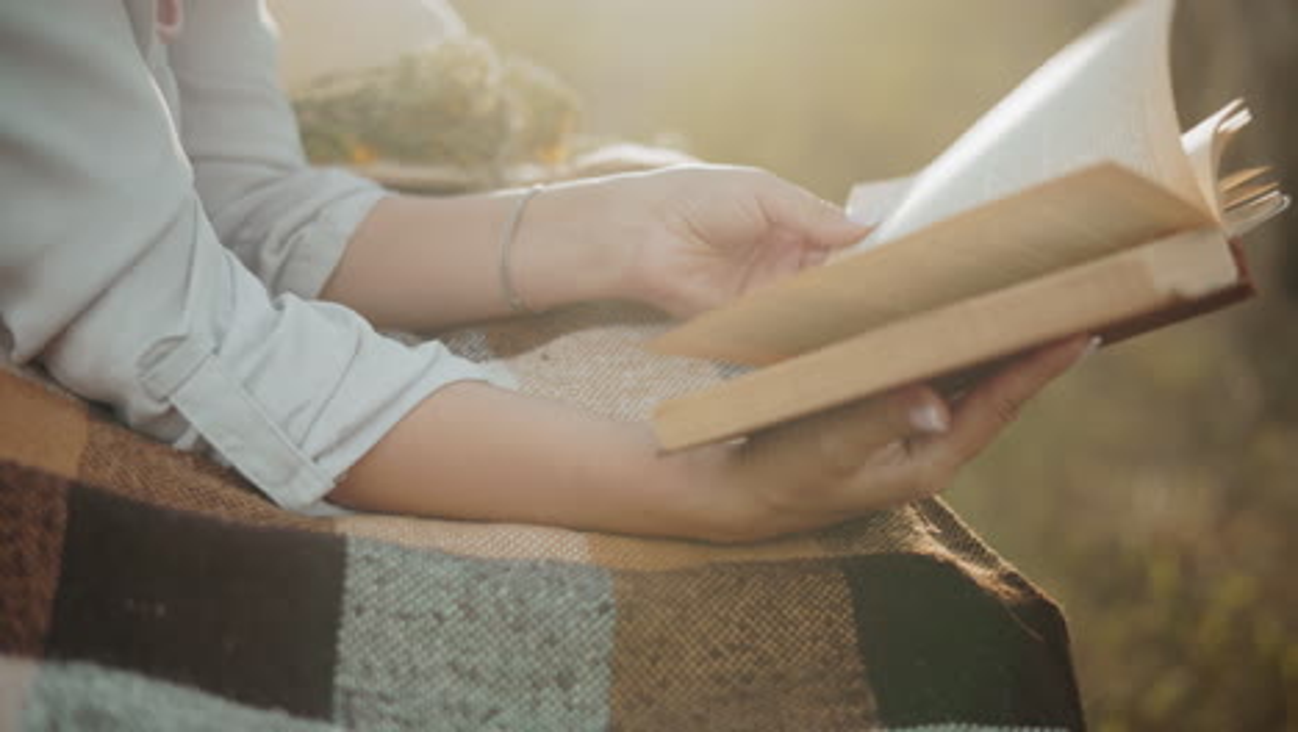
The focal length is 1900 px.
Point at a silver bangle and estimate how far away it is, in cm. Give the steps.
Pixel: (506, 253)
Opposite edges: (511, 309), (520, 195)
Size in the image = √((520 − 511)² + (309 − 195)²) = 114 px
Actual size ≈ 4.8 cm
Depth = focal length × actual size / size in the image = 1900 × 4.8 / 114 = 80.0 cm
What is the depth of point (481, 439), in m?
0.653
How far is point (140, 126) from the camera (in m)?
0.626
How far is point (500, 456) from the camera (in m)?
0.654
